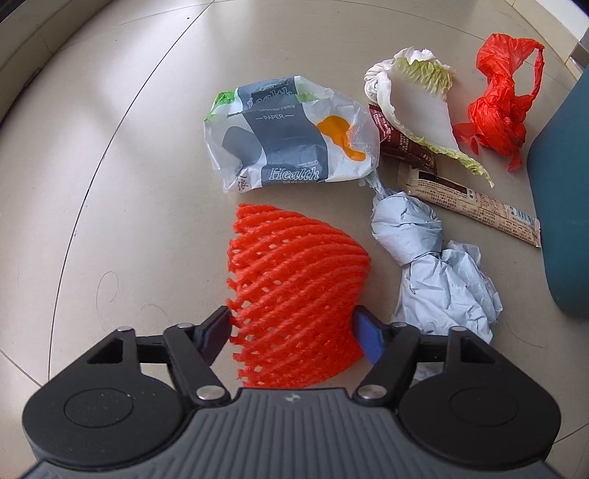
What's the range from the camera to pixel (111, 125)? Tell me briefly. Measured from the camera, pixel (111, 125) is 229 mm away.
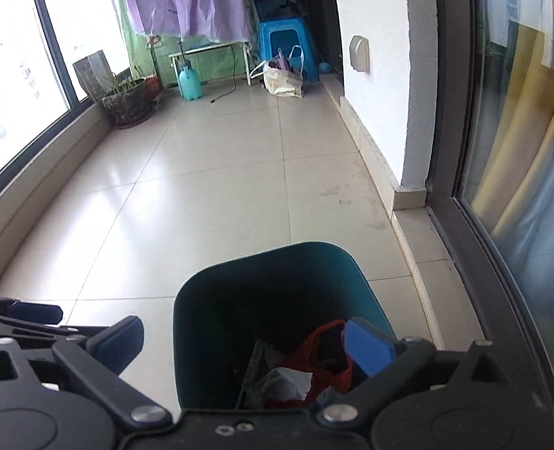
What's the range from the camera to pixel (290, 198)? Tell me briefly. Measured from the camera, pixel (290, 198) is 987 mm away.
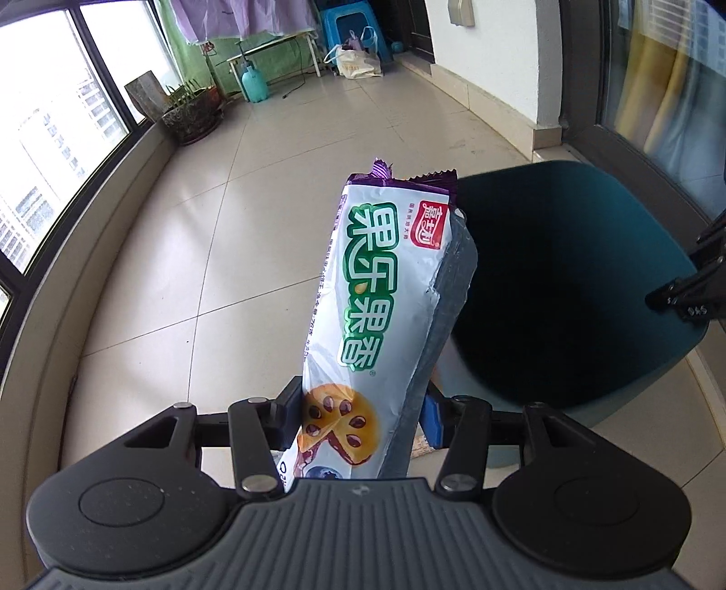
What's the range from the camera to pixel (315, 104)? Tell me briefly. Measured from the camera, pixel (315, 104) is 1366 mm away.
